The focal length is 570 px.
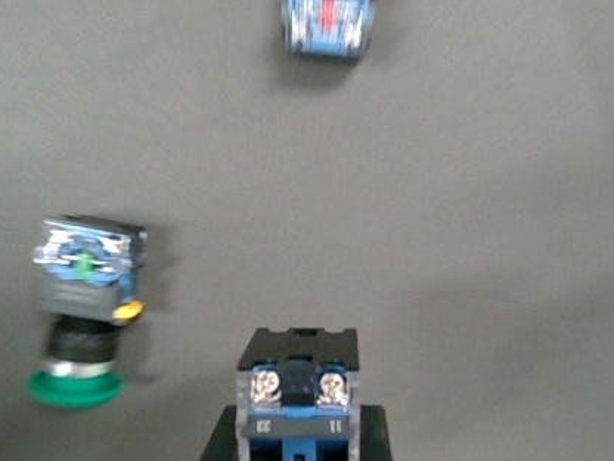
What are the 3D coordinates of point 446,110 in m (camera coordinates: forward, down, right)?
(0.263, -0.056, 0.065)

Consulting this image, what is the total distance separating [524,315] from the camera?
27.8 centimetres

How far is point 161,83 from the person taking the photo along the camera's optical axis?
26.0 centimetres

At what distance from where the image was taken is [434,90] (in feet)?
0.860

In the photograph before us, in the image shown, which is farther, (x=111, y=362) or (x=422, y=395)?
(x=422, y=395)

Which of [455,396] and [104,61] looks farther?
[455,396]

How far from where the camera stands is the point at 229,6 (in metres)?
0.256

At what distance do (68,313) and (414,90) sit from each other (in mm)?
180

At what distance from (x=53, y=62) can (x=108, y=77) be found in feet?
0.080

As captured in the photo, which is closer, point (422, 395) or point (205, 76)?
point (205, 76)

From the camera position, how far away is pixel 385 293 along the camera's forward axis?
276 millimetres

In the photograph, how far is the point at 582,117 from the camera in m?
0.264

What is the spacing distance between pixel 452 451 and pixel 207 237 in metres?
0.166

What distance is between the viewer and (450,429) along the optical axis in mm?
287

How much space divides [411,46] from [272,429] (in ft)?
0.623

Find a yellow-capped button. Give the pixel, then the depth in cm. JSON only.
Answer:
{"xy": [298, 411], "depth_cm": 13.3}

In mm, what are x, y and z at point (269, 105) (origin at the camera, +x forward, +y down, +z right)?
(262, -57, -17)

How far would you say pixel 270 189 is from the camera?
0.878ft
